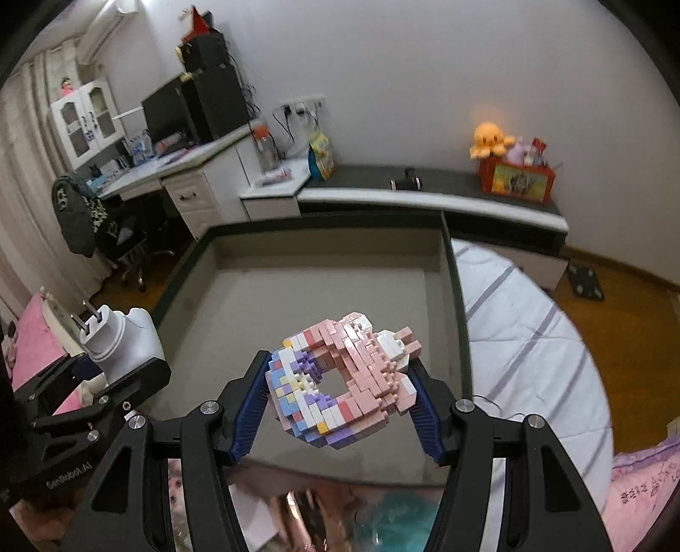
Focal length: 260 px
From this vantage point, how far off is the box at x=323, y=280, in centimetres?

27.8

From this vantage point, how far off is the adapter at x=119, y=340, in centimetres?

10.7

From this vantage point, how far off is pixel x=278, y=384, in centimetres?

9.2

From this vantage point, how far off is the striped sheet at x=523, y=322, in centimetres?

20.0

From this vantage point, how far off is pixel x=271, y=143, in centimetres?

119.0

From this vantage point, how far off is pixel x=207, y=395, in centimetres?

20.5

